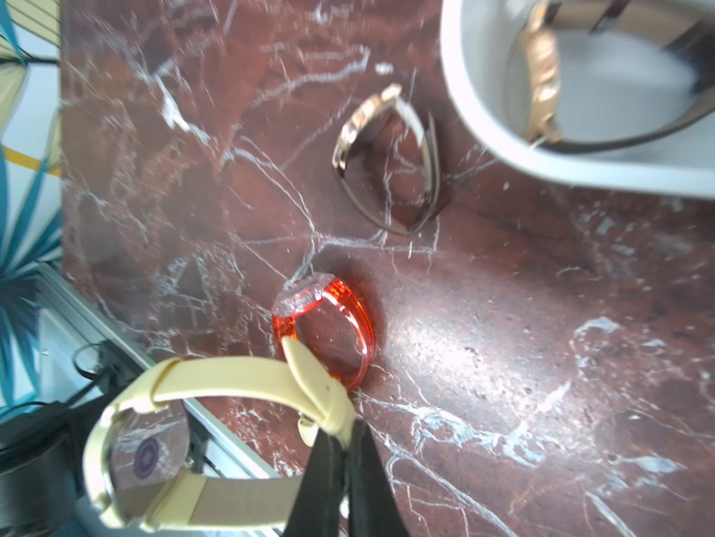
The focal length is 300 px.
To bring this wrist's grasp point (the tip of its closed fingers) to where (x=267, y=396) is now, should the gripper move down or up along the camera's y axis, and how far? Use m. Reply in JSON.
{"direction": "up", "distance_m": 0.018}

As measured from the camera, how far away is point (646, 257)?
13.8 cm

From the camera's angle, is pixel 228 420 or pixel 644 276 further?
pixel 228 420

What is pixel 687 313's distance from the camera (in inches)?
5.35

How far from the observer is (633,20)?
4.47 inches

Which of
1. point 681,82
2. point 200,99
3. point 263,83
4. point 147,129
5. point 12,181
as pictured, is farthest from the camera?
point 12,181

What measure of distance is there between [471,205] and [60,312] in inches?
22.70

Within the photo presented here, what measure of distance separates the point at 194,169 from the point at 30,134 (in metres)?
0.346

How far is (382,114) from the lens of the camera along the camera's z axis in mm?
178

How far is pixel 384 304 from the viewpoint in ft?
0.644

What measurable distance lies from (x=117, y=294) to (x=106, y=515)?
0.350m

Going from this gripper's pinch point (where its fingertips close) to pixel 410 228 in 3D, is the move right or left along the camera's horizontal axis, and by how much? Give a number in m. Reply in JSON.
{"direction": "right", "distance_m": 0.036}

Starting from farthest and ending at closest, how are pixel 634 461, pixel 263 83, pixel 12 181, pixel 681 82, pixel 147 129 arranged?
pixel 12 181
pixel 147 129
pixel 263 83
pixel 634 461
pixel 681 82

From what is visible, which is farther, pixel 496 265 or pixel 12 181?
pixel 12 181

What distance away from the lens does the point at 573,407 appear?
15.9cm

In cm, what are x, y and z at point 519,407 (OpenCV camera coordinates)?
(8.7, 7.0, 17.0)

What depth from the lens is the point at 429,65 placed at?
0.164 m

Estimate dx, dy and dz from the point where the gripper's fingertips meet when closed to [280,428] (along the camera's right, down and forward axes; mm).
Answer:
(-61, 77, 159)

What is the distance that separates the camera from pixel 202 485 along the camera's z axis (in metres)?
0.095

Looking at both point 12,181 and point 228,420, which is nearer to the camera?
point 228,420

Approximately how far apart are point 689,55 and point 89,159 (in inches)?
19.24

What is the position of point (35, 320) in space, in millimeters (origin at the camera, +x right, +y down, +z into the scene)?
(-530, 80, 466)

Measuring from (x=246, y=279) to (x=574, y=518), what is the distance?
0.819 feet

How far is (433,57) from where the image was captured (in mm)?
162

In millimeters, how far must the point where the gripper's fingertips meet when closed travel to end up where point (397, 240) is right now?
115

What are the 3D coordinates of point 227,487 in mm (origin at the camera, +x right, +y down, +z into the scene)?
(-43, 66, 97)

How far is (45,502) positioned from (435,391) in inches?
11.89
